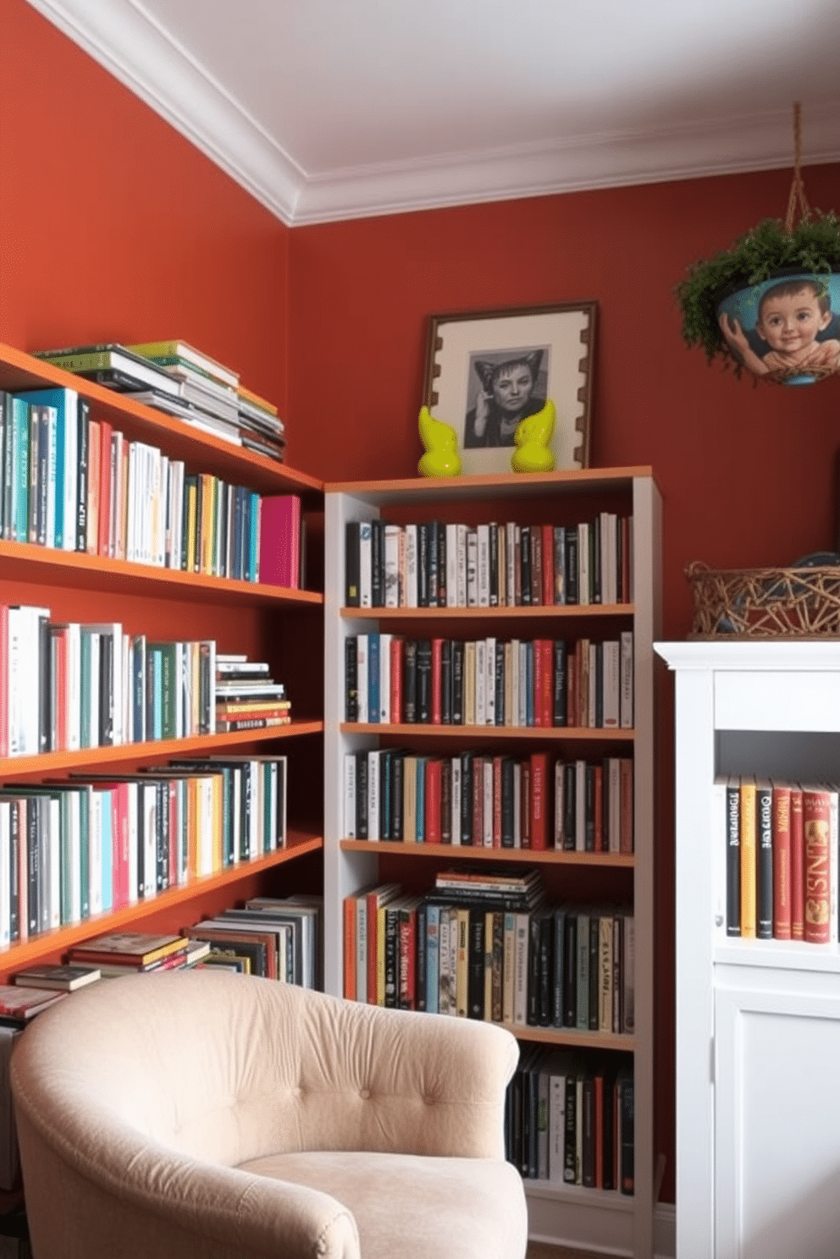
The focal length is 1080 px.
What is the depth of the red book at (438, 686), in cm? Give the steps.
Endpoints: (438, 638), (436, 724)
Actual span ≈ 21.8 cm
Span in the image = sqrt((438 - 436)^2 + (724 - 638)^2) = 86 px
Distance from the camera = focal length * actual span / span in the image = 1080 * 21.8 / 86 = 273.8 cm
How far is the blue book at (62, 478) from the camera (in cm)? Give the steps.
Endpoints: (40, 390), (75, 549)
Actual span ≈ 27.5 cm
Span in the image = sqrt((75 - 40)^2 + (549 - 390)^2) = 163 px
Distance from the camera = focal length * actual span / span in the image = 1080 * 27.5 / 163 = 182.2 cm
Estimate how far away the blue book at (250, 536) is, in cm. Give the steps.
Endpoints: (252, 491), (250, 581)
Actual span ≈ 21.4 cm
Span in the image = sqrt((252 - 250)^2 + (581 - 491)^2) = 90 px
Distance from the camera = focal length * actual span / span in the image = 1080 * 21.4 / 90 = 256.8 cm
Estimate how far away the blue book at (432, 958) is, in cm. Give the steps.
Endpoints: (433, 904), (432, 1013)
Actual span ≈ 27.5 cm
Span in the image = sqrt((433 - 432)^2 + (1013 - 904)^2) = 109 px
Distance from the camera = focal length * actual span / span in the image = 1080 * 27.5 / 109 = 272.5 cm
